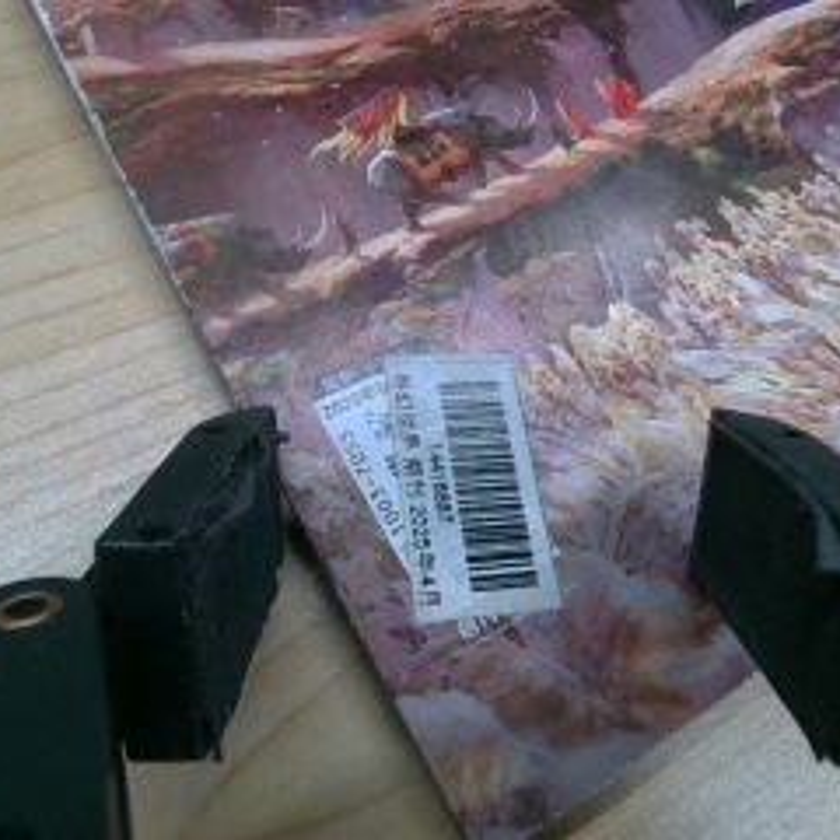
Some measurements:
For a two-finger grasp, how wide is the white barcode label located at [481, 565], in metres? 0.017 metres, roughly.
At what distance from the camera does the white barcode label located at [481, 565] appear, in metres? Close to 0.090 metres.
